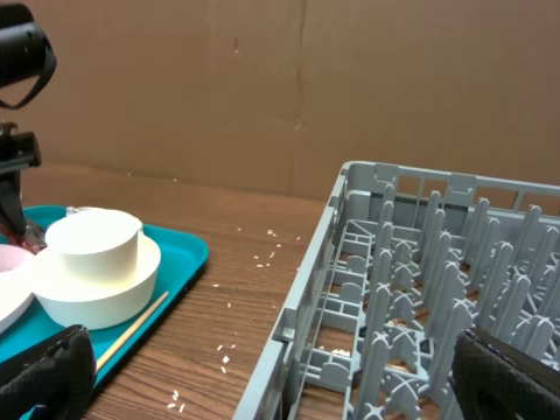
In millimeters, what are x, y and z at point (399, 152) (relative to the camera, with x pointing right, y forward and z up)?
(181, 576, 87)

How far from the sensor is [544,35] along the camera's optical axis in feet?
1.551

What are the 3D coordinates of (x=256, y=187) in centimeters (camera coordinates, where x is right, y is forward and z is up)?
(-4.2, 66.3, 4.0)

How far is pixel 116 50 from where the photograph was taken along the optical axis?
2.033 feet

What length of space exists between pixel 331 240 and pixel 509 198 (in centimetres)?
28.5

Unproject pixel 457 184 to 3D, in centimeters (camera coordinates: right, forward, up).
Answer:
(22.3, 47.8, 3.1)

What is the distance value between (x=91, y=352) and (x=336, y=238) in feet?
1.142

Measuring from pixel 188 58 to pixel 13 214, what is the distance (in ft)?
1.132

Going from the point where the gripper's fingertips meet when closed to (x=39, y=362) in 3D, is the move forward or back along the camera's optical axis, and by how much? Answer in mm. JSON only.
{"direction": "back", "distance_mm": 22}

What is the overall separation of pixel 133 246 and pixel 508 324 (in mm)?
320

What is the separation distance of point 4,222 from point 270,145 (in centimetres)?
37.9

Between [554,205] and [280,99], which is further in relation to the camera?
[280,99]

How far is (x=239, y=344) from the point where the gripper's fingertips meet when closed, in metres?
0.263

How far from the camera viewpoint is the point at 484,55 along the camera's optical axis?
0.497 metres

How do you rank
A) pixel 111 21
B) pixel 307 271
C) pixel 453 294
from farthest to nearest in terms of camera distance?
pixel 111 21 → pixel 453 294 → pixel 307 271

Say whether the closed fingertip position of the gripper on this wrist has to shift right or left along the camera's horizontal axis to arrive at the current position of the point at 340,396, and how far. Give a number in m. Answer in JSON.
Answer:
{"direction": "right", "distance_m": 0.049}

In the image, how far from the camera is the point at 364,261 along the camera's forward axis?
43.9 centimetres

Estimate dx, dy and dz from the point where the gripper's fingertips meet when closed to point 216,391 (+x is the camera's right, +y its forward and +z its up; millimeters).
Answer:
(-48, 201, -108)

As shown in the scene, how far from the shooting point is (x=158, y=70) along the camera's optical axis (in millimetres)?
615

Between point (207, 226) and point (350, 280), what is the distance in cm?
22.3

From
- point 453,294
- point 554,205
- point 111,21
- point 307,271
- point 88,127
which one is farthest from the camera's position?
point 88,127

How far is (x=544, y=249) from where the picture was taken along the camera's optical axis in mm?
379

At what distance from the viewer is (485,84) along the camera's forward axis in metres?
0.510

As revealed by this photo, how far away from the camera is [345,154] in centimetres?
59.9

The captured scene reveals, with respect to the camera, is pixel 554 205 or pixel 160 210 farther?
pixel 160 210

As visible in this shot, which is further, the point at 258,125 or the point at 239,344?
the point at 258,125

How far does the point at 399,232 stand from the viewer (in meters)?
0.491
